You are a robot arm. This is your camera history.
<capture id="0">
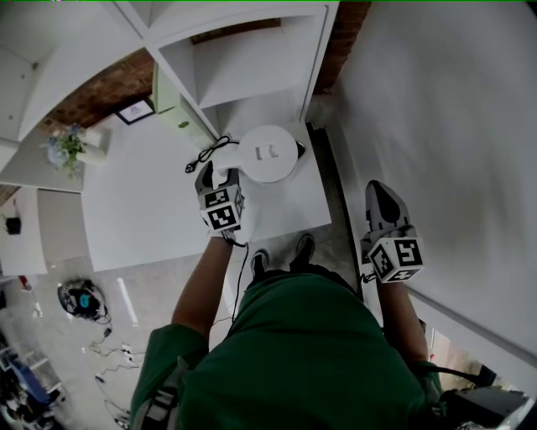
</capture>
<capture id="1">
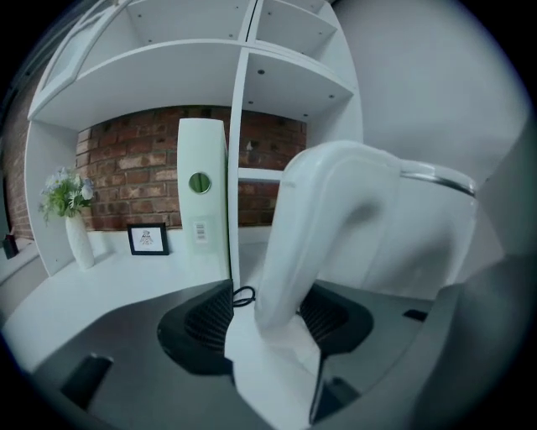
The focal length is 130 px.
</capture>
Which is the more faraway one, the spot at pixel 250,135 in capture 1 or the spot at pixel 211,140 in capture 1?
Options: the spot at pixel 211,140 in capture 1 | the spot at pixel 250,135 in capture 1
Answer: the spot at pixel 250,135 in capture 1
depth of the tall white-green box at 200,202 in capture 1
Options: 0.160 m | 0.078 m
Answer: 0.160 m
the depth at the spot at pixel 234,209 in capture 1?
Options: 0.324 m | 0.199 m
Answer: 0.199 m
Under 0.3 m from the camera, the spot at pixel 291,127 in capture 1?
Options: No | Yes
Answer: No
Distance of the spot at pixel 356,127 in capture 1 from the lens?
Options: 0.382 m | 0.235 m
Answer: 0.235 m
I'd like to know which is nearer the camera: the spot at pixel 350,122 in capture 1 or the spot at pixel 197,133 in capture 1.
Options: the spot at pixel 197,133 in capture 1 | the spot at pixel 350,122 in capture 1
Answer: the spot at pixel 197,133 in capture 1
